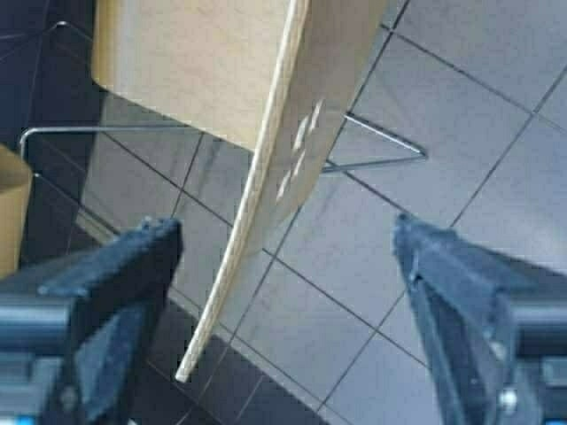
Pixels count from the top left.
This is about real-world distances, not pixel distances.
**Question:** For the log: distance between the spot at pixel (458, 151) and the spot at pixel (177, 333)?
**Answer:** 0.973 m

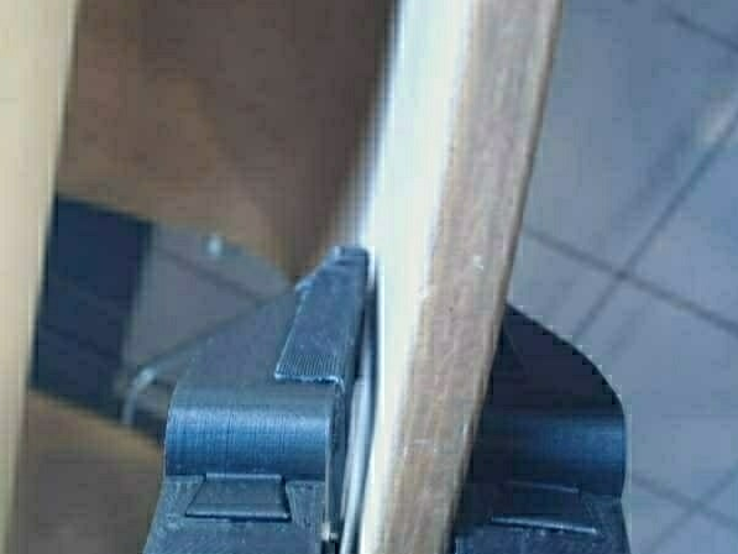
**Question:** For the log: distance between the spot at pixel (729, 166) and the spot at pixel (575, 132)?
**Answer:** 0.174 m

